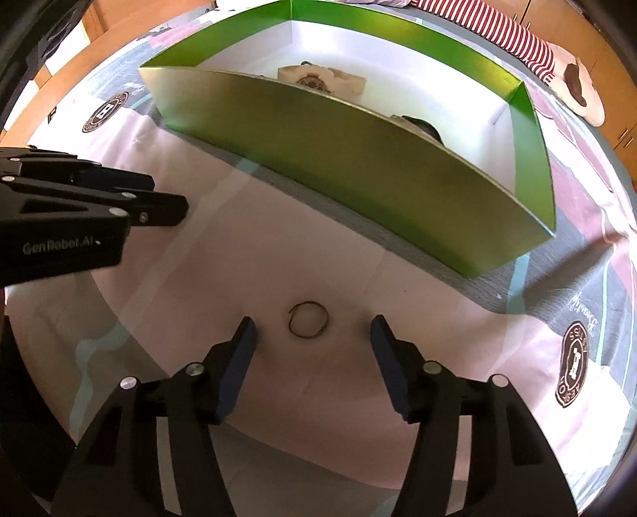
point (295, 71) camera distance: 13.9 cm
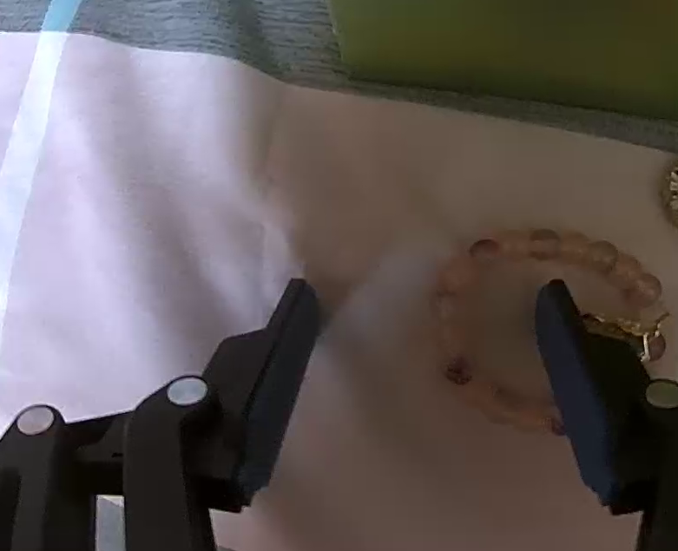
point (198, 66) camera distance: 13.4 cm
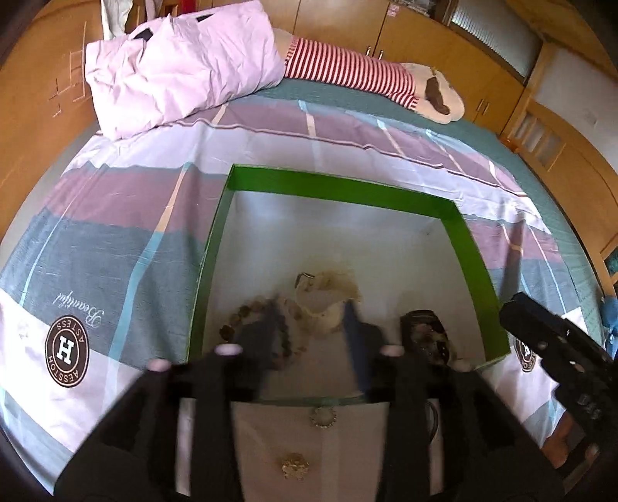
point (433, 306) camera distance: 25.0 cm
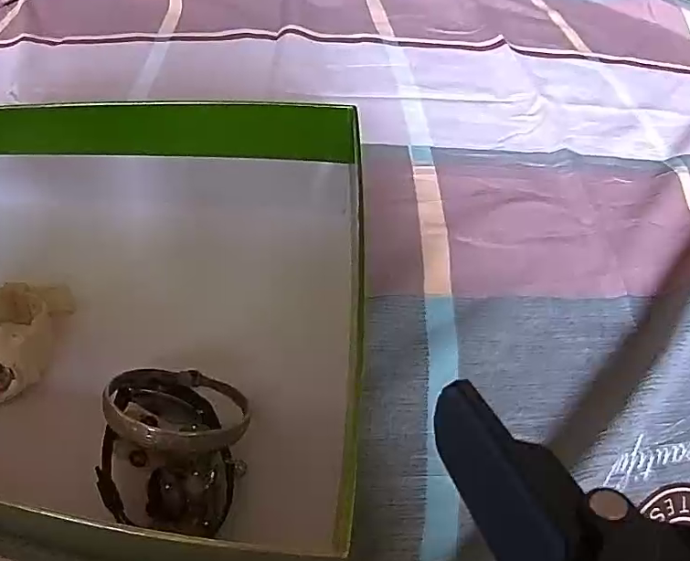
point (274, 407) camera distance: 24.1 cm
